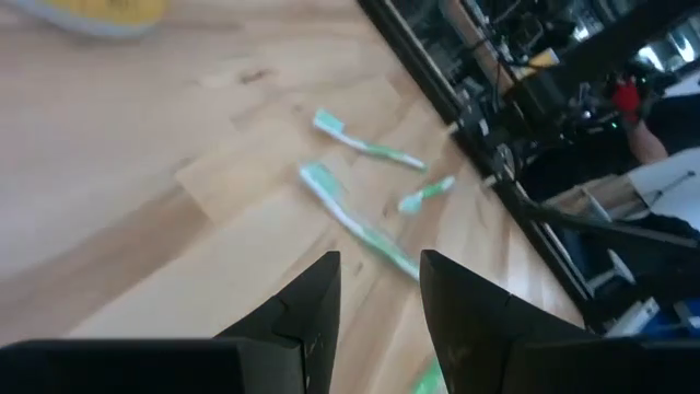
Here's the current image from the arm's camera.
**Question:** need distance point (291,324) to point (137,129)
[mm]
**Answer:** 173 mm

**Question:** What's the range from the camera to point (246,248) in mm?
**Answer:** 200 mm

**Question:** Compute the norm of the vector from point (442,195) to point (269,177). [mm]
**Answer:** 257 mm

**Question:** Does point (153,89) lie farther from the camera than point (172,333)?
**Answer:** yes

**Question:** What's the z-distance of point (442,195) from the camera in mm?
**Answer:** 436 mm

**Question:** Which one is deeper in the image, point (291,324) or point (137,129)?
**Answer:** point (137,129)

